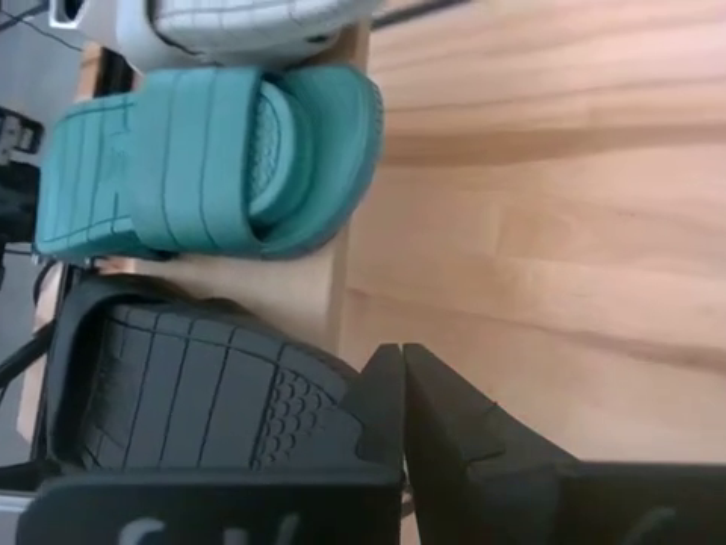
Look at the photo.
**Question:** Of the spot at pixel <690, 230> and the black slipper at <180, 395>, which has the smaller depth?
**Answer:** The black slipper at <180, 395>.

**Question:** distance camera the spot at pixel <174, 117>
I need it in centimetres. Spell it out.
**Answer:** Twenty-six centimetres.

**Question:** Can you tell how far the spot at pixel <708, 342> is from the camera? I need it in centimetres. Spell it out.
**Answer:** Twenty-nine centimetres.

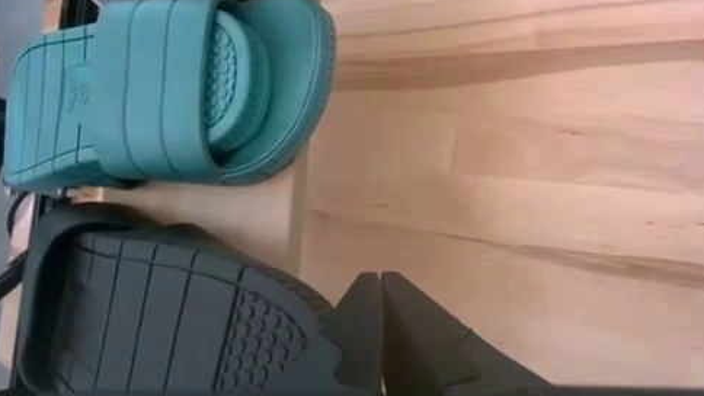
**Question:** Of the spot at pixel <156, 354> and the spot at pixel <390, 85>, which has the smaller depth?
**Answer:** The spot at pixel <156, 354>.

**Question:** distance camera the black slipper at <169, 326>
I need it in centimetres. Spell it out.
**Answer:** Twenty-one centimetres.

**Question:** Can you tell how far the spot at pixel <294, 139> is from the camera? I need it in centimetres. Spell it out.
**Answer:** Twenty-five centimetres.

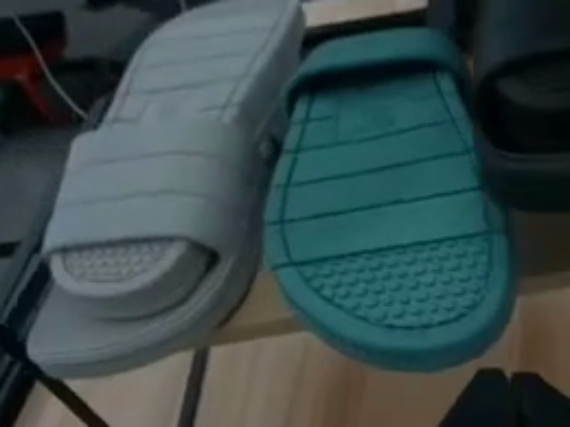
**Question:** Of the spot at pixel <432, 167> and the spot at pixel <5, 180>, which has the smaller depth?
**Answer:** The spot at pixel <432, 167>.

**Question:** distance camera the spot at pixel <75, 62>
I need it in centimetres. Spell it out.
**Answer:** Three hundred twenty-seven centimetres.

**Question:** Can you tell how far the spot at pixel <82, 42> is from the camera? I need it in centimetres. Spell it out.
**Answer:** Three hundred fifty-two centimetres.

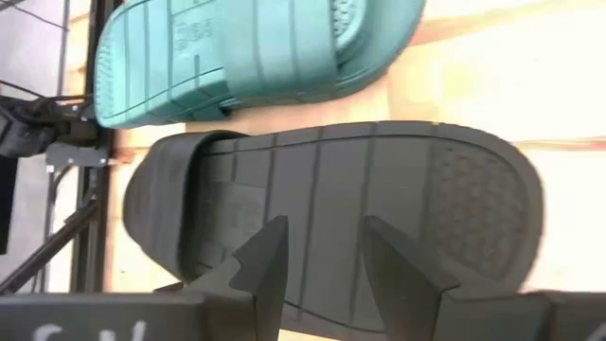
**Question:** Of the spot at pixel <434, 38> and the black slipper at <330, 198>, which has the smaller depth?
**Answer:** The black slipper at <330, 198>.

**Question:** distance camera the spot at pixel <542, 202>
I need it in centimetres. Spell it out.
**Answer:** Thirteen centimetres.

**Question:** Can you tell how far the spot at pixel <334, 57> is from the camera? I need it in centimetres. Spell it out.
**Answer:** Nineteen centimetres.

